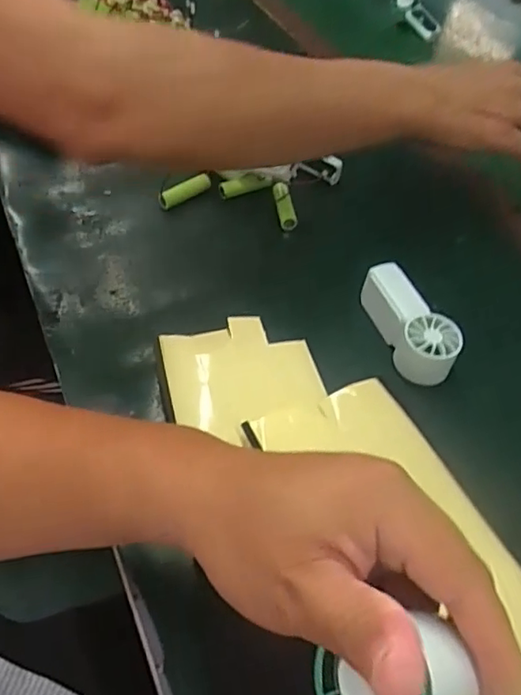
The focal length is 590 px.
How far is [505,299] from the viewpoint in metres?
0.471

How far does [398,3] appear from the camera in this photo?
81.4 centimetres

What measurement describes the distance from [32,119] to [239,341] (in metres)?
0.194

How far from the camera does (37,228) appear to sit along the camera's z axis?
19.24 inches

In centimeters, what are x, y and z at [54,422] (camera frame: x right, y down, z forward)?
(-9.7, 3.5, 27.5)

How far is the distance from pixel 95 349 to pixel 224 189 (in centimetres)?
19.9

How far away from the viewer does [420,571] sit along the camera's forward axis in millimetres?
197

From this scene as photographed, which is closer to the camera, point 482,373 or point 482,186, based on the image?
point 482,373

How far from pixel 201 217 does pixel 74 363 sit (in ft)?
0.582

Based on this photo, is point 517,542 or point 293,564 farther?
point 517,542

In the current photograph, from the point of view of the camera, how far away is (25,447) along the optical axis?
268 millimetres

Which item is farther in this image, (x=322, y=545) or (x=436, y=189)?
(x=436, y=189)

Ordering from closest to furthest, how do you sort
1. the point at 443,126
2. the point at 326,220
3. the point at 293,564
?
the point at 293,564, the point at 443,126, the point at 326,220

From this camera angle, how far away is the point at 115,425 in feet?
0.888

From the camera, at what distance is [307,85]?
1.302ft

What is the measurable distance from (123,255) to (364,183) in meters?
0.236

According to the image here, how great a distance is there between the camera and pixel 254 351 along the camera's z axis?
417 millimetres

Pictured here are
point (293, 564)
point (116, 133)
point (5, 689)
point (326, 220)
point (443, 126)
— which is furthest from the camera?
point (326, 220)

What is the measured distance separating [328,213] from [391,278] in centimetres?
12.7

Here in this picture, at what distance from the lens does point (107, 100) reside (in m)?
0.333

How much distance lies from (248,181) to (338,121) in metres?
0.128

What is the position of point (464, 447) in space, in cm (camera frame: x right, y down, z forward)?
(13.7, 6.7, 40.0)

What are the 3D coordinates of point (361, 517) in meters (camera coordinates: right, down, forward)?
(0.034, 0.057, 0.200)
